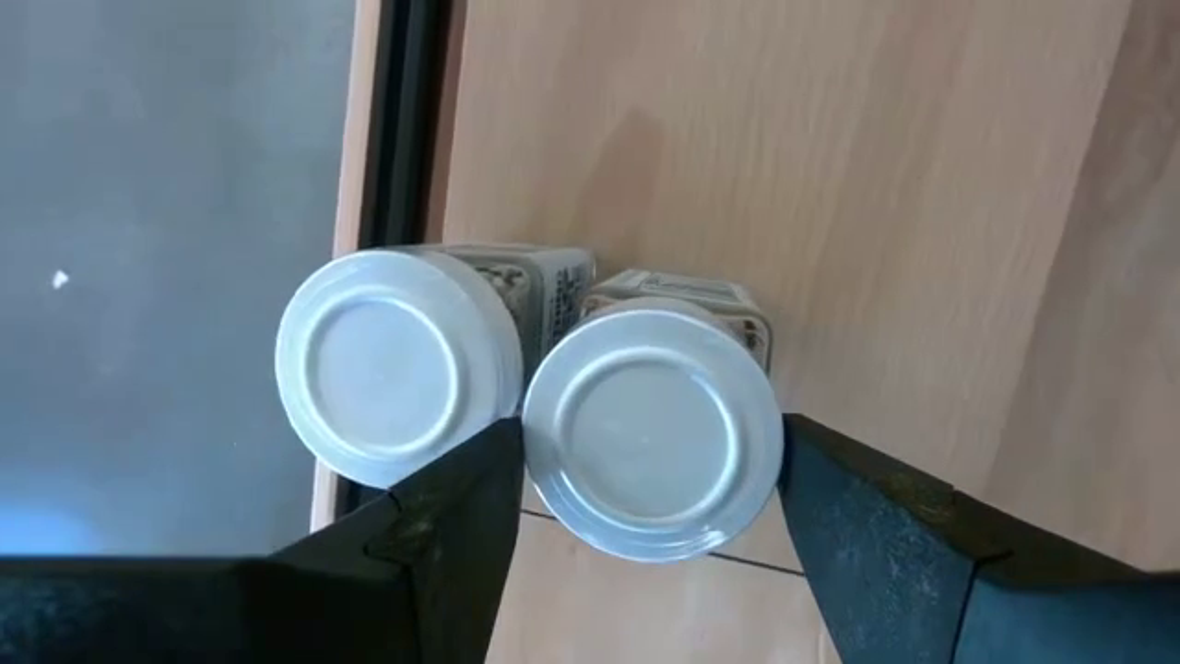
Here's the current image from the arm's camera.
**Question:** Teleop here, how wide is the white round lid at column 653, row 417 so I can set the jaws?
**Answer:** 4.5 centimeters

